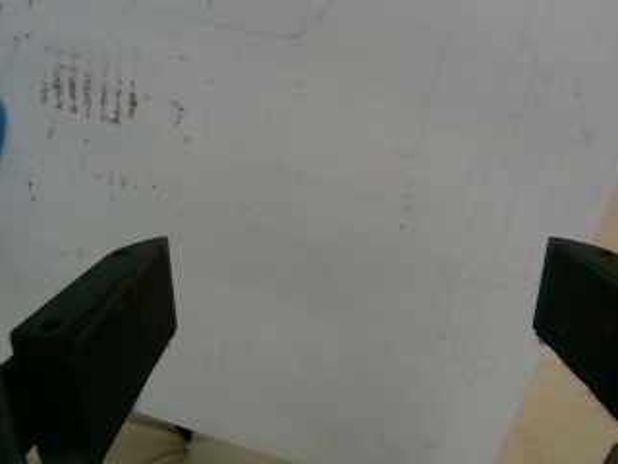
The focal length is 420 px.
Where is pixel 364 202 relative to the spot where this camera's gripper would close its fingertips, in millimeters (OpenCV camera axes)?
(26, -26, 164)

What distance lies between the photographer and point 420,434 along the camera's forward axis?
30.6 cm

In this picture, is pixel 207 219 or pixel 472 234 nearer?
pixel 472 234

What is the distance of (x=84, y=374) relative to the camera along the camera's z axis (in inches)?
2.44

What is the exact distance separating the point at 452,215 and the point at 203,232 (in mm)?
170

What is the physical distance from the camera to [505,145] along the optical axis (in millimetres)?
255

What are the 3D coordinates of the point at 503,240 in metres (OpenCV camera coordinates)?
(0.125, 0.006, 0.267)

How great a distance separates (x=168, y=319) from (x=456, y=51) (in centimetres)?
23.2

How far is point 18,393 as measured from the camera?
61 mm

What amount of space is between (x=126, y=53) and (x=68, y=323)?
0.268 m

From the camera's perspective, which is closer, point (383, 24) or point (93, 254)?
point (383, 24)

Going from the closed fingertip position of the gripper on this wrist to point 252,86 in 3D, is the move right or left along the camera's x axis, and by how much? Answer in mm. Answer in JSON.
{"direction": "left", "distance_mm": 47}

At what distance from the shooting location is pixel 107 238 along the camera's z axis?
313 millimetres

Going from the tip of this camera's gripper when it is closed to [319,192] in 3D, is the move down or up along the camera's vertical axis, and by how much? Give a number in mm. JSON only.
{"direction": "up", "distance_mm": 33}

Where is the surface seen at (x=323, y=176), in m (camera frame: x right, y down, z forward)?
(0.010, -0.036, 0.277)

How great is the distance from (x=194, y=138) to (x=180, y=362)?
0.562ft

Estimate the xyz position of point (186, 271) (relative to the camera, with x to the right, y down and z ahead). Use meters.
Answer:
(-0.090, 0.029, 0.308)

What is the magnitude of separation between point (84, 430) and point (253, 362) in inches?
10.32

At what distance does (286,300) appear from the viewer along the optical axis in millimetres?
301

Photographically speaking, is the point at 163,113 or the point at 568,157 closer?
the point at 568,157

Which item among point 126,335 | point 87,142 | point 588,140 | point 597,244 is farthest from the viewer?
point 87,142

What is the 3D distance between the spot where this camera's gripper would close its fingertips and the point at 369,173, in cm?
16.8

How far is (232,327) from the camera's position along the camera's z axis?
0.313 m

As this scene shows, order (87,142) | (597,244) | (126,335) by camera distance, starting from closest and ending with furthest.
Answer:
(126,335), (597,244), (87,142)

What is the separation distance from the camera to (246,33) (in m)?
0.264

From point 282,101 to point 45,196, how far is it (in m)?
0.193

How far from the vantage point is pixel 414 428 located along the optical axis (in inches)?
12.06
